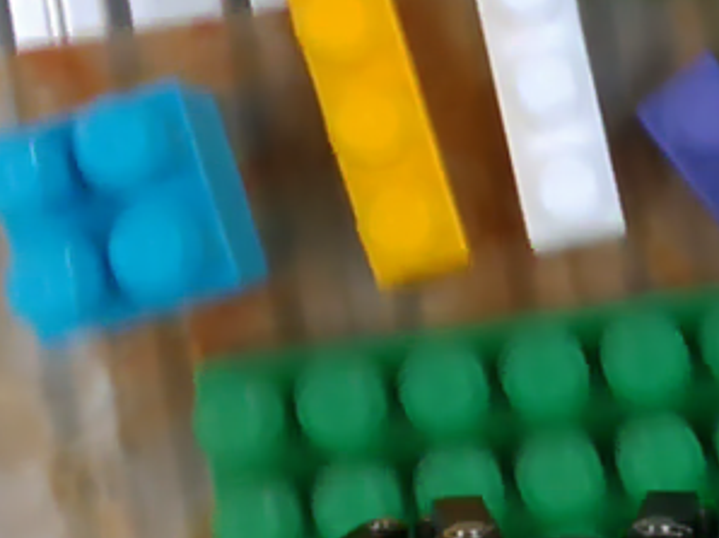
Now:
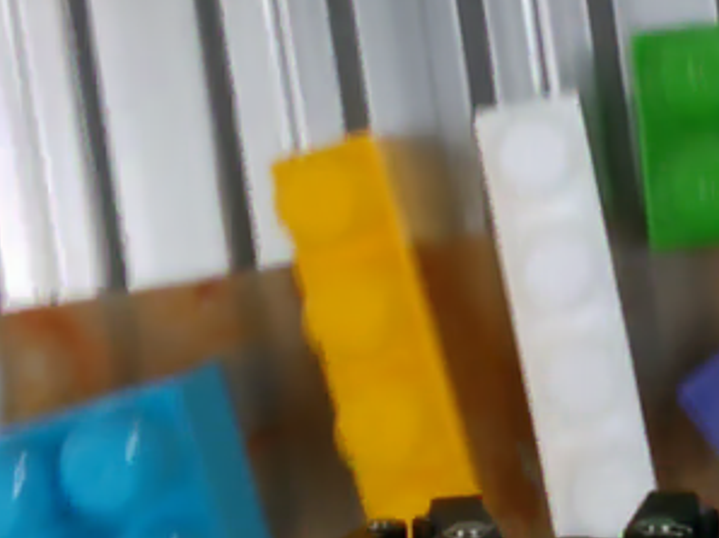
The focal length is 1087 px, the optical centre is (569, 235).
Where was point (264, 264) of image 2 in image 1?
[256, 8]
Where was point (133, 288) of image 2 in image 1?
[137, 29]
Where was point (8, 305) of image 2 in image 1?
[22, 47]
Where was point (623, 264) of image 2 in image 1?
[586, 0]
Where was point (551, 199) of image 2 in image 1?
out of view
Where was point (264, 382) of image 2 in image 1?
[257, 115]
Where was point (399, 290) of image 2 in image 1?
[380, 10]
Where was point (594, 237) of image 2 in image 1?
out of view
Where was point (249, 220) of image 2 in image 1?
out of view
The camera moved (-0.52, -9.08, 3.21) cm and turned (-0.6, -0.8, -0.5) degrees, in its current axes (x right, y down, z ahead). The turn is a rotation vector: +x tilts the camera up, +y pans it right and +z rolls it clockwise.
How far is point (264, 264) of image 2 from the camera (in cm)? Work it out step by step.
Match in image 1: (256, 8)
Lens distortion: small
With the camera's turn undone = (256, 8) rotated by (0.6, 0.8, 0.5) degrees = (274, -6)
Parallax in y = -6 - 264 = -270 px
Pixels from centre = -6 - 235 = -241 px
Depth = (focal length × move down - pixels from centre × move ahead) / parallax = (1087 × (-9.08) - (-241) × 3.21) / (-270) = (-9869.96 - (-773.61)) / (-270) = -9096.35 / (-270) = 33.7 cm
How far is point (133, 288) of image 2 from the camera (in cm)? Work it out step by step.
Match in image 1: (137, 29)
Lens distortion: small
With the camera's turn undone = (137, 29) rotated by (0.6, 0.8, 0.5) degrees = (155, 15)
Parallax in y = 15 - 288 = -273 px
Pixels from centre = 15 - 235 = -220 px
Depth = (focal length × move down - pixels from centre × move ahead) / parallax = (1087 × (-9.08) - (-220) × 3.21) / (-273) = (-9869.96 - (-706.2)) / (-273) = -9163.76 / (-273) = 33.6 cm
